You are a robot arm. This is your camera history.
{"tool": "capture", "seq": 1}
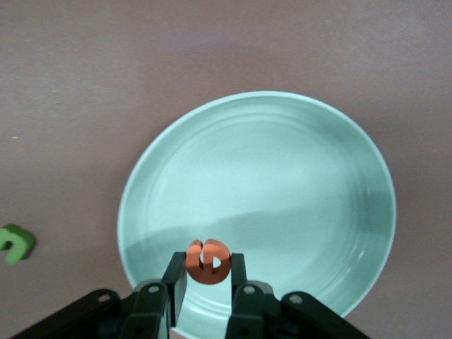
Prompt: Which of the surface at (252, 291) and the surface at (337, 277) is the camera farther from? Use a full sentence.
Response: Looking at the surface at (252, 291) and the surface at (337, 277), the one further back is the surface at (337, 277).

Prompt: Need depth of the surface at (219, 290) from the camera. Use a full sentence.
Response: Relative to the camera, the surface at (219, 290) sits at a depth of 0.220 m.

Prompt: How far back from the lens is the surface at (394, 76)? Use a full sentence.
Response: The camera sees the surface at (394, 76) at a depth of 0.201 m.

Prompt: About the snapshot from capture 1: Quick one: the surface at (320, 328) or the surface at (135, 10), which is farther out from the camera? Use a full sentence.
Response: Comparing the surface at (320, 328) and the surface at (135, 10), the more distant object is the surface at (135, 10).

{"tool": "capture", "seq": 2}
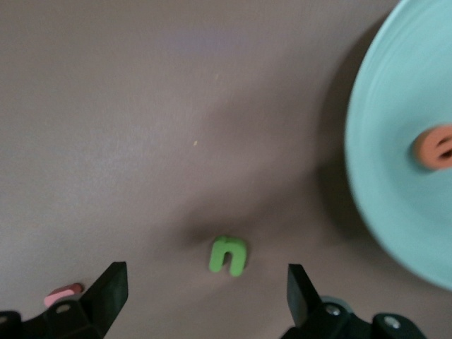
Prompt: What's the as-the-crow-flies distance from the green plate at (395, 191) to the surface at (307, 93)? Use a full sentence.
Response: As the crow flies, the green plate at (395, 191) to the surface at (307, 93) is 0.082 m.

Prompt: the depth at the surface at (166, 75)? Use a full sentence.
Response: The surface at (166, 75) has a depth from the camera of 0.172 m.

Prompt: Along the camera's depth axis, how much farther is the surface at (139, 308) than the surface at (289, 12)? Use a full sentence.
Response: The surface at (139, 308) is farther from the camera than the surface at (289, 12) by 0.043 m.

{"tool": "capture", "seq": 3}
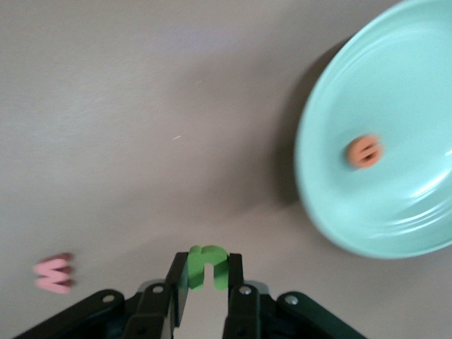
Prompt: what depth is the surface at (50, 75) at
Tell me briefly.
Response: The scene depth at the surface at (50, 75) is 0.189 m.

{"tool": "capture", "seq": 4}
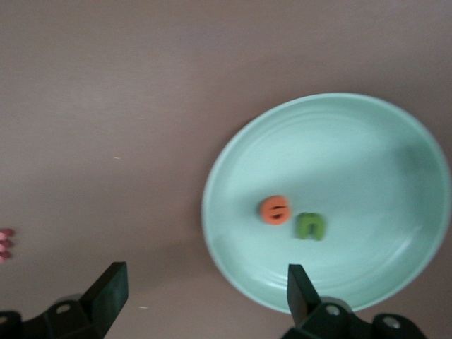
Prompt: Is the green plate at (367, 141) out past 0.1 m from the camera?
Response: Yes.

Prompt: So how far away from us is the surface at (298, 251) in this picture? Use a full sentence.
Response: The distance between the lens and the surface at (298, 251) is 0.255 m.

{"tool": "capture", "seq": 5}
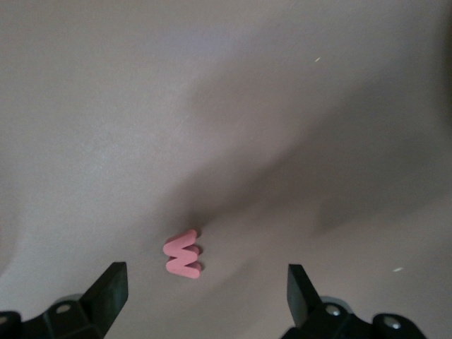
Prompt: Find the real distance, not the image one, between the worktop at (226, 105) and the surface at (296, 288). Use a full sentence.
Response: The estimated distance from the surface at (296, 288) to the worktop at (226, 105) is 0.114 m.

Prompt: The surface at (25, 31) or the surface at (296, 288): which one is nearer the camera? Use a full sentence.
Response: Looking at the surface at (25, 31) and the surface at (296, 288), what sits nearer the lens is the surface at (296, 288).

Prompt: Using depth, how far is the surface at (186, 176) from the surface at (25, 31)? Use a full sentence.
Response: The Euclidean distance from the surface at (186, 176) to the surface at (25, 31) measures 0.135 m.

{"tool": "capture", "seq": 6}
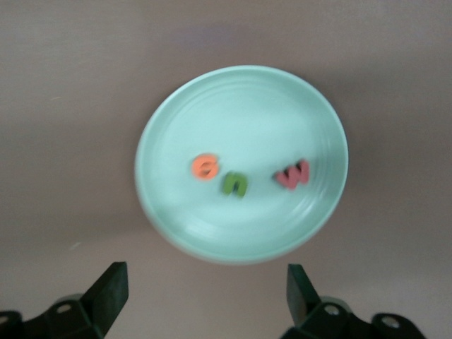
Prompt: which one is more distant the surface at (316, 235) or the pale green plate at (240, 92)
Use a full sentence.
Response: Of the pair the surface at (316, 235) and the pale green plate at (240, 92), the one farther out is the surface at (316, 235).

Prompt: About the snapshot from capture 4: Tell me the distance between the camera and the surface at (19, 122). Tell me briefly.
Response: The surface at (19, 122) is at a depth of 0.241 m.

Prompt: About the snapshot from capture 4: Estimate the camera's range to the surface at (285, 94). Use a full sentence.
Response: The range from the camera to the surface at (285, 94) is 0.224 m.

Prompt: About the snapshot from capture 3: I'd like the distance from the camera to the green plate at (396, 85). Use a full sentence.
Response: In camera coordinates, the green plate at (396, 85) has a depth of 0.208 m.

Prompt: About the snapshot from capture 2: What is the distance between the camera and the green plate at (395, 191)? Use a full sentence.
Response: The picture puts the green plate at (395, 191) at a depth of 0.169 m.

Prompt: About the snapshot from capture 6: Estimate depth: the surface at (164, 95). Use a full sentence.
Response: The surface at (164, 95) appears at a camera distance of 0.251 m.

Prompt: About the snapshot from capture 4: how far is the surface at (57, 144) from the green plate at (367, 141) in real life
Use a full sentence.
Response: Measured point to point, the green plate at (367, 141) and the surface at (57, 144) are 0.270 m apart.

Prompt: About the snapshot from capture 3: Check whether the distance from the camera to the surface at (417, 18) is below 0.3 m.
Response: Yes.

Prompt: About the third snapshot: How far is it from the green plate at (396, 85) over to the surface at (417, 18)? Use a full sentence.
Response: The green plate at (396, 85) and the surface at (417, 18) are 0.044 m apart.

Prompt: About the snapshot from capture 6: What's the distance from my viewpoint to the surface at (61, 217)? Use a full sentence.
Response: The surface at (61, 217) appears at a camera distance of 0.293 m.

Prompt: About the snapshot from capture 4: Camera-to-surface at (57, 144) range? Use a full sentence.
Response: In camera coordinates, the surface at (57, 144) has a depth of 0.244 m.

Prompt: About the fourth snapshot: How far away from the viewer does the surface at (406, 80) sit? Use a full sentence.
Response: Measured from the camera, the surface at (406, 80) is 0.216 m away.

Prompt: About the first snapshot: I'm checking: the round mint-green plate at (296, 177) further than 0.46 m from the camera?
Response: No.

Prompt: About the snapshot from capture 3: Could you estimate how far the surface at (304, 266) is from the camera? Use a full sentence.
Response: The range from the camera to the surface at (304, 266) is 0.259 m.

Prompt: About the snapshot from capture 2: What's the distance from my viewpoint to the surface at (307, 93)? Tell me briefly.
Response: The depth of the surface at (307, 93) is 0.169 m.

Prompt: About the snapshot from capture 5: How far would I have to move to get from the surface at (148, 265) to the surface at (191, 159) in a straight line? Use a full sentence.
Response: The actual distance between the surface at (148, 265) and the surface at (191, 159) is close to 0.089 m.

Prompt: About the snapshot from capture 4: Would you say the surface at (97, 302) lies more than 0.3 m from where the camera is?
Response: No.

